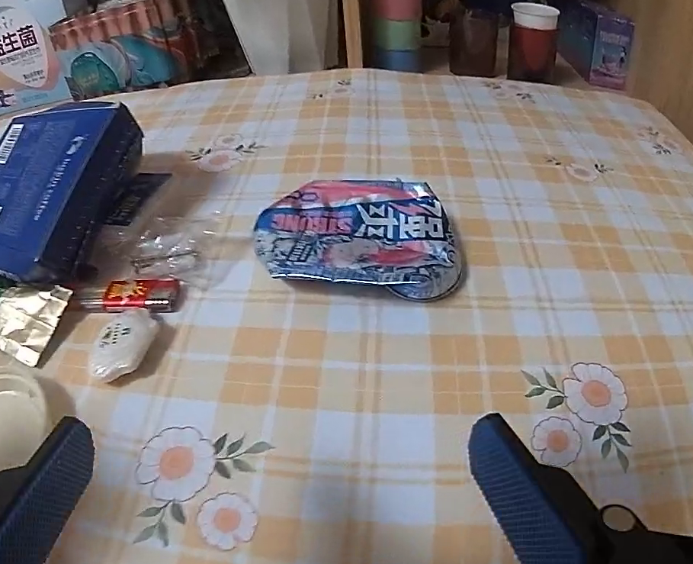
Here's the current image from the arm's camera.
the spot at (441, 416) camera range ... 21.5 cm
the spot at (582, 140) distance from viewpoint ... 41.2 cm
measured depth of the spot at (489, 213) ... 32.6 cm
